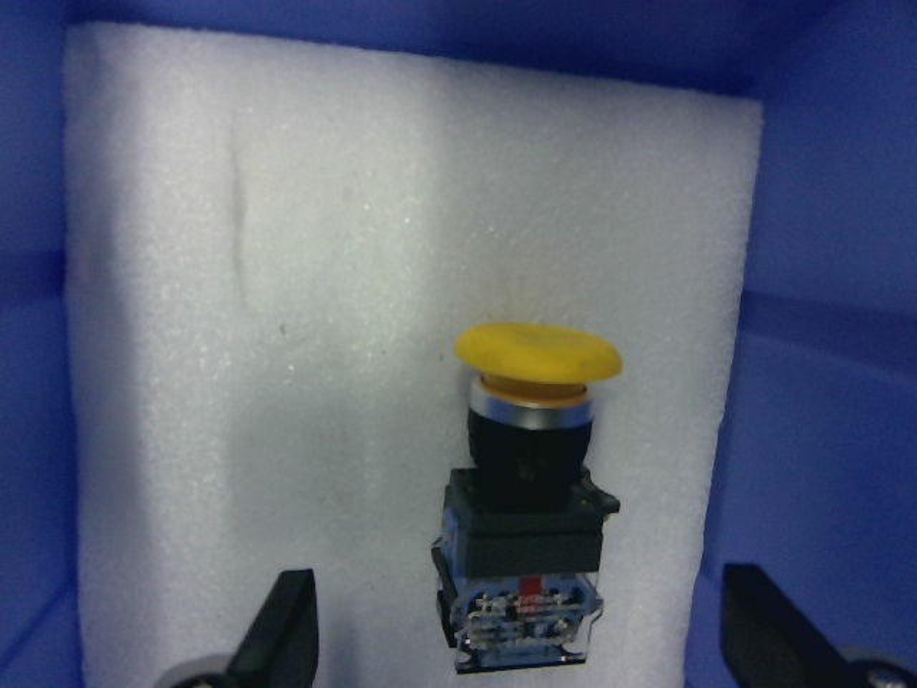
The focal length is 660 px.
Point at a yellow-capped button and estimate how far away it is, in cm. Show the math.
Location: (546, 354)
Edge pixels: (456, 345), (621, 362)
Span in the image = √((621 − 456)² + (362 − 345)²) = 166 px
Physical span ≈ 3.8 cm
Distance = focal length × physical span / span in the image = 660 × 3.8 / 166 = 15.1 cm
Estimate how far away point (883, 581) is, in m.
0.13
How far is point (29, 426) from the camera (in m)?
0.14
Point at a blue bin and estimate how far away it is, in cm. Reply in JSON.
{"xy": [817, 459], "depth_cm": 15.3}
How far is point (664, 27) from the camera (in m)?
0.15
